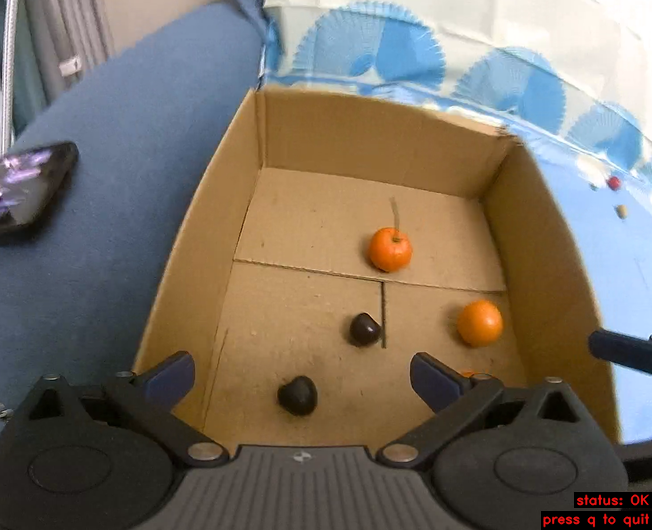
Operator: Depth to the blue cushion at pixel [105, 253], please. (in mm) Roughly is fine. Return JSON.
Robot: {"answer_mm": 168}
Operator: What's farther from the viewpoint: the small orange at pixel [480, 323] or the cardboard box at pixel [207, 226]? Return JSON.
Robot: {"answer": "small orange"}
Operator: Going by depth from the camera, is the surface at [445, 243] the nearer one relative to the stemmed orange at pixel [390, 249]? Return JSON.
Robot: {"answer": false}
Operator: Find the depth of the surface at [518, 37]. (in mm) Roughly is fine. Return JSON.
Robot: {"answer_mm": 430}
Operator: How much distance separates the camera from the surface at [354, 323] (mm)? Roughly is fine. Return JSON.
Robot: {"answer_mm": 251}
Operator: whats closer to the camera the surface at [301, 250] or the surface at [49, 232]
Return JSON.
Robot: {"answer": "surface at [49, 232]"}
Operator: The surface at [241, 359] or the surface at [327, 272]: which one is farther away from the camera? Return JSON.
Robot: {"answer": "surface at [327, 272]"}
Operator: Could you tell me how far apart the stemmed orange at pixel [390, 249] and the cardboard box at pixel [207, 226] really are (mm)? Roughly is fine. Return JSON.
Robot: {"answer_mm": 150}
